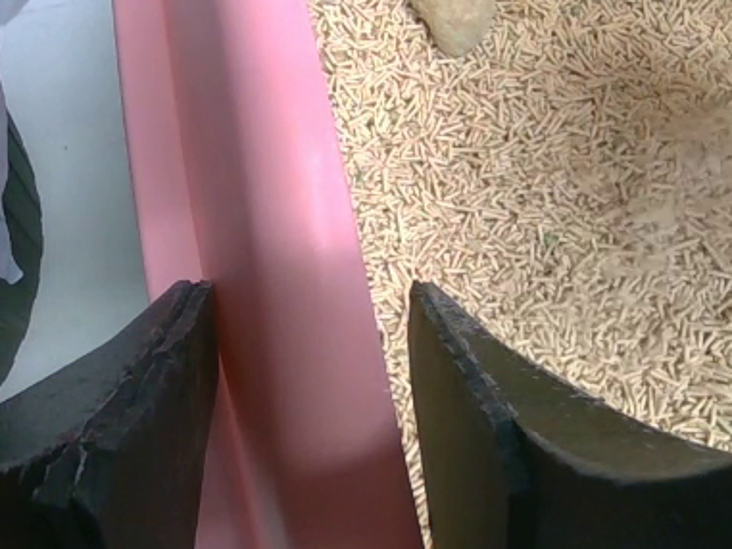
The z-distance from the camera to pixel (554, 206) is 9.5 inches.
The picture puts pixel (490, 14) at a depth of 9.9 inches.
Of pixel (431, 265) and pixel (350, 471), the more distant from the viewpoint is pixel (431, 265).
